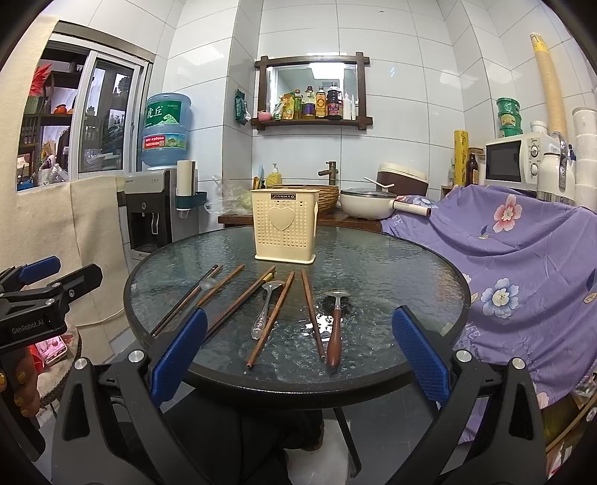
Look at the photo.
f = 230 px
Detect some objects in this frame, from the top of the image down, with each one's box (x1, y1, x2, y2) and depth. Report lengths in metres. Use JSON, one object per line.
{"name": "blue water jug", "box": [141, 93, 191, 169], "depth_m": 0.870}
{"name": "paper towel roll", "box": [176, 160, 195, 196], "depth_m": 0.920}
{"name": "yellow soap bottle", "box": [265, 163, 282, 188], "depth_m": 1.410}
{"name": "brown wicker basket", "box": [273, 185, 339, 213], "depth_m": 1.094}
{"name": "cream plastic utensil holder", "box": [251, 189, 319, 264], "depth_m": 0.478}
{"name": "wooden chopstick", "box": [151, 264, 223, 337], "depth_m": 0.431}
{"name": "wooden chopstick", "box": [205, 266, 275, 340], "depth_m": 0.435}
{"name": "metal spoon", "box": [251, 281, 285, 340], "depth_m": 0.276}
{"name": "metal spoon", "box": [324, 290, 351, 373], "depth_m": 0.223}

